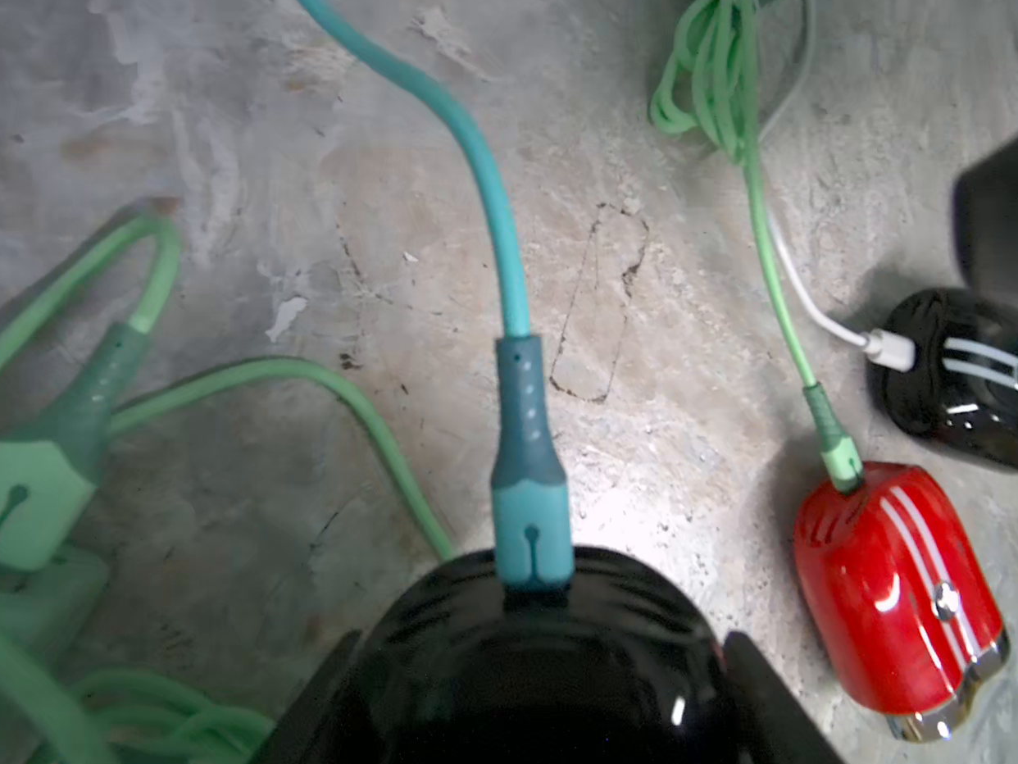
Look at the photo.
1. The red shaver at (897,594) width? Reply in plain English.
To grasp the red shaver at (897,594), the gripper must open about 5.0 cm.
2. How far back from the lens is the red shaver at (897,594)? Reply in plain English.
Along the camera's viewing axis, the red shaver at (897,594) is 15.4 cm out.
